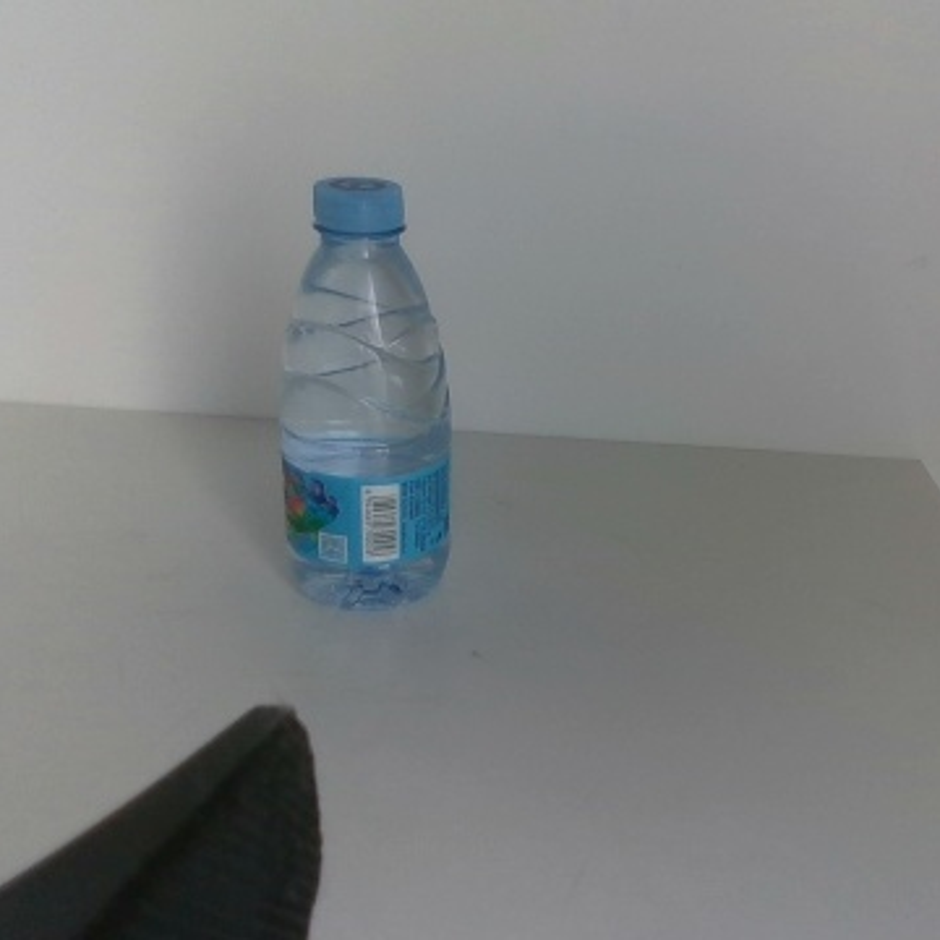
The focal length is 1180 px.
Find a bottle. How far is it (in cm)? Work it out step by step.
Location: (366, 400)
Endpoints: (365, 178), (365, 607)
Apparent size = 607 − 178 = 429 px
Actual size ≈ 17.1 cm
Depth = focal length × actual size / apparent size = 1180 × 17.1 / 429 = 47.0 cm
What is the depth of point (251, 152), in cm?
60.5
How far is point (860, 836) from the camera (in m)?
0.39
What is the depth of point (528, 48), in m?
0.58
